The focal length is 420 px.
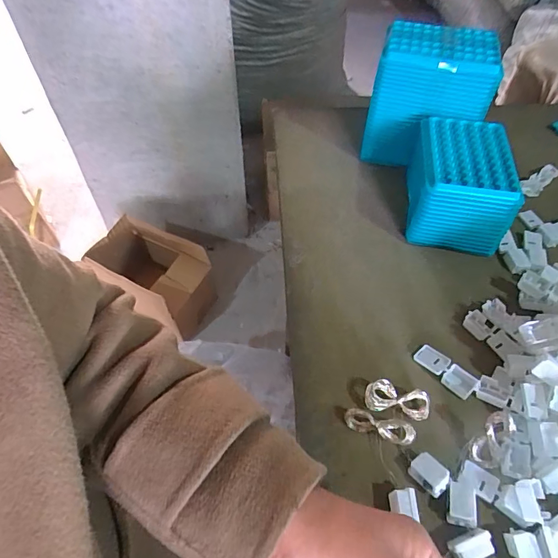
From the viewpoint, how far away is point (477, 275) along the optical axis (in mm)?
438

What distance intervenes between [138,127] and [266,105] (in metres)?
0.468

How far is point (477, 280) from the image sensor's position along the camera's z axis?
43.2 cm

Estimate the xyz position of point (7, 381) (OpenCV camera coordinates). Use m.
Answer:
(-0.104, 0.039, 0.159)

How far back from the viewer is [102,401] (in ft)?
0.839

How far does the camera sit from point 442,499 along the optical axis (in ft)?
1.005

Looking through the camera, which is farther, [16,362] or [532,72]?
[532,72]

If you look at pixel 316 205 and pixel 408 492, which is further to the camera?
pixel 316 205

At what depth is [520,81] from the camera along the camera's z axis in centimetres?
128.3

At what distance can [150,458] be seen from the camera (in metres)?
0.230

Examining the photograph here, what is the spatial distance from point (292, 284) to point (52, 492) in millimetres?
292

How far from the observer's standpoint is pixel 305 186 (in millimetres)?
514

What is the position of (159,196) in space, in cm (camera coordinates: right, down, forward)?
(-33.7, -23.3, 117.2)

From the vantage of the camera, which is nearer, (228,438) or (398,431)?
(228,438)

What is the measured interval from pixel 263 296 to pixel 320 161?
2.445 feet

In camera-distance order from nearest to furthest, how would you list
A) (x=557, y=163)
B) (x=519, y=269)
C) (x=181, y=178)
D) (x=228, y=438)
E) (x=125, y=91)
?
(x=228, y=438), (x=519, y=269), (x=557, y=163), (x=125, y=91), (x=181, y=178)

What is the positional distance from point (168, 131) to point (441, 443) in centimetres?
93.1

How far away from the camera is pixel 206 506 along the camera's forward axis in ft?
0.719

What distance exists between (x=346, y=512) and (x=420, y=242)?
0.311 m

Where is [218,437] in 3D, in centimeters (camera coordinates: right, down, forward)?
(-3.4, 8.8, 23.1)

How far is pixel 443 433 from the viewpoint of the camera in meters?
0.340

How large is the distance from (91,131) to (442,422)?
1.002 meters

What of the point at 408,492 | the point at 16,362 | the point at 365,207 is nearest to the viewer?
the point at 16,362
